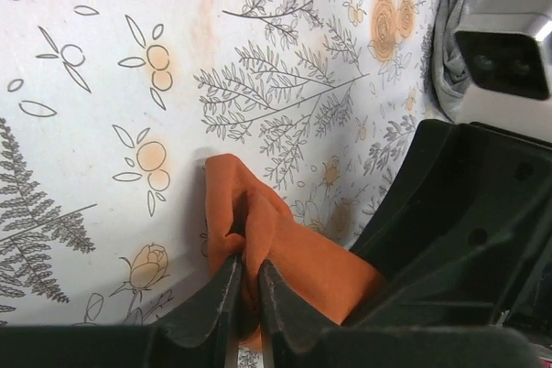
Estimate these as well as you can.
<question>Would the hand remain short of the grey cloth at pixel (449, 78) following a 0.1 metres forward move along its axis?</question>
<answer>Yes.</answer>
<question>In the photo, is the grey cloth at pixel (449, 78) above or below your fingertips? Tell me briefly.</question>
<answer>In the photo, the grey cloth at pixel (449, 78) is above the fingertips.</answer>
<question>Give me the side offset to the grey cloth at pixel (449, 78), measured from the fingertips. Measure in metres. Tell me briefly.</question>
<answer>0.181 metres right or so.</answer>
